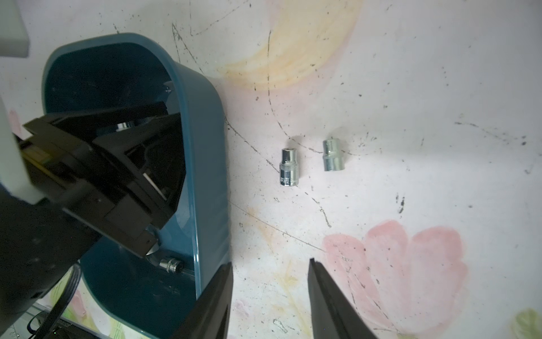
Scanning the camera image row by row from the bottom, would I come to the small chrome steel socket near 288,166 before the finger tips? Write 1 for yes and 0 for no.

0.

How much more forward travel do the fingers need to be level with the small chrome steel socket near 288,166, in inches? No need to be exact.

Approx. 3 in.

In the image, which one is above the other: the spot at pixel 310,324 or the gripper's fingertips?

The gripper's fingertips.

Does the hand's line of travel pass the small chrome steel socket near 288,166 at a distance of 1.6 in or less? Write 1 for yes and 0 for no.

1

